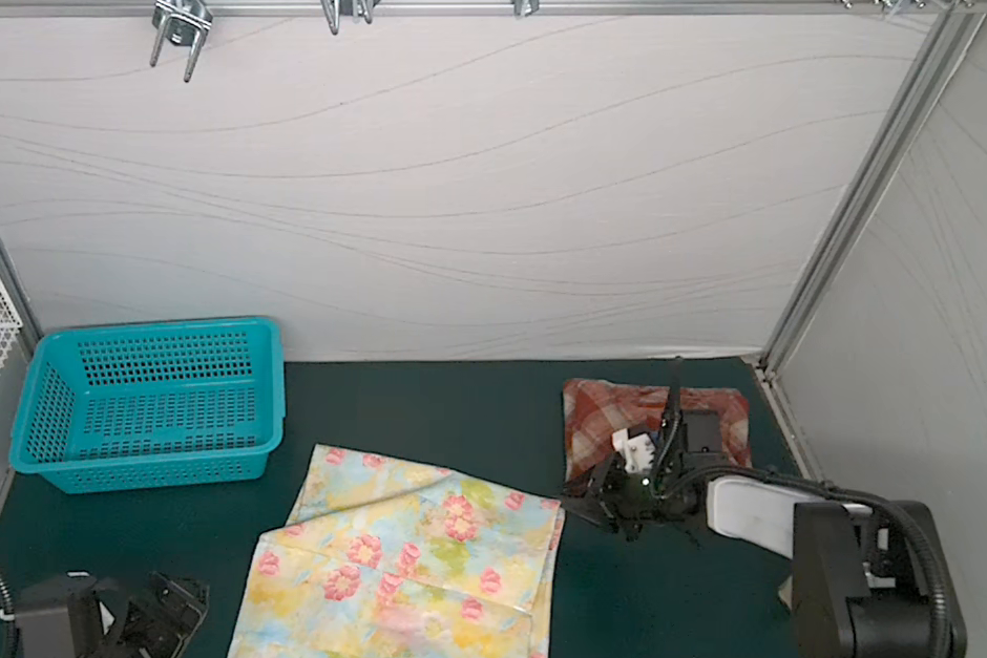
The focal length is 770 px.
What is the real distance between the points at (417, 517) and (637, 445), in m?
0.296
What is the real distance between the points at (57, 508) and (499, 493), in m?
0.613
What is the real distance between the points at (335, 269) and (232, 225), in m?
0.159
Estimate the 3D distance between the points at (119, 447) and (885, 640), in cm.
95.3
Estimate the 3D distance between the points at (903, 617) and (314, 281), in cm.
84.2
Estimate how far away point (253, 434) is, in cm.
114.8
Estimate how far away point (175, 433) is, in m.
1.150
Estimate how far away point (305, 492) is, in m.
1.081
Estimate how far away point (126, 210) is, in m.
1.049
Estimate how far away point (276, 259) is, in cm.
111.5
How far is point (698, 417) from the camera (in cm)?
84.2
